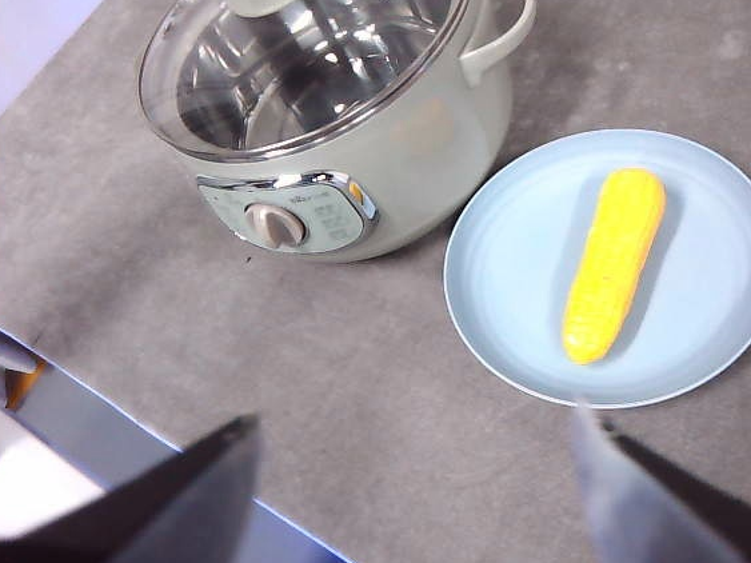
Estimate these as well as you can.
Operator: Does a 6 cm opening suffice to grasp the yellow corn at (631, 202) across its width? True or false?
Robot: true
